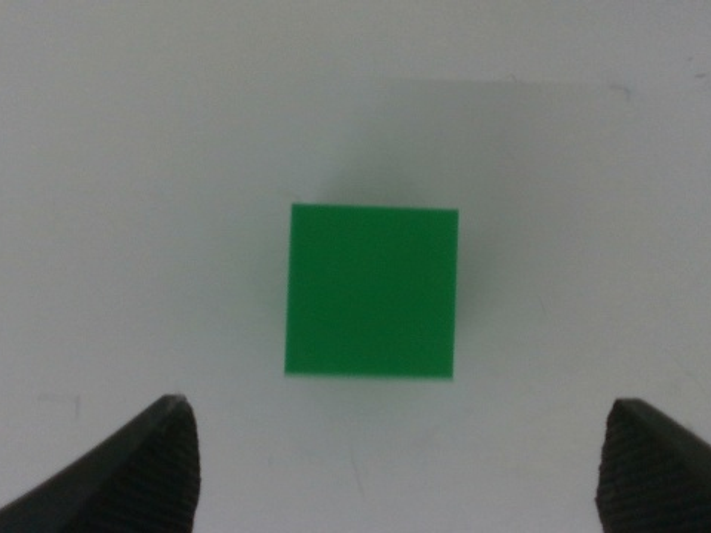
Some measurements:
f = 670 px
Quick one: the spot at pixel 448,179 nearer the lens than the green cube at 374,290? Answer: No
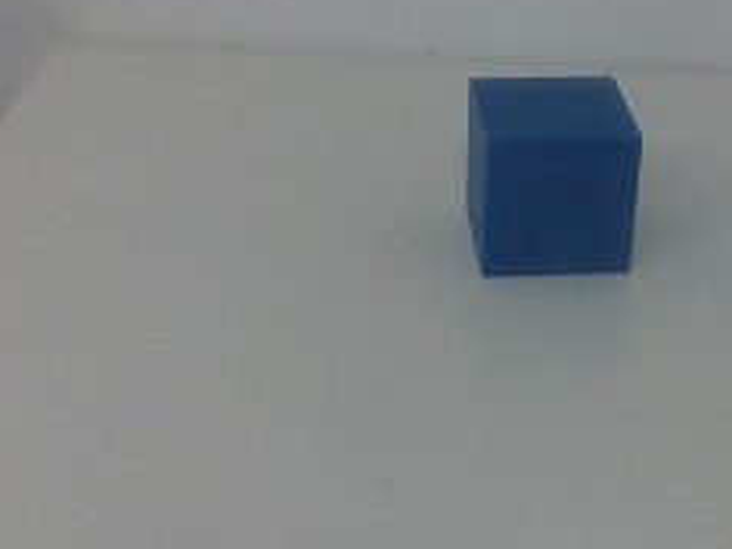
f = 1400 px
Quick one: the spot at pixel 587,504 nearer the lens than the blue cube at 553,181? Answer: Yes
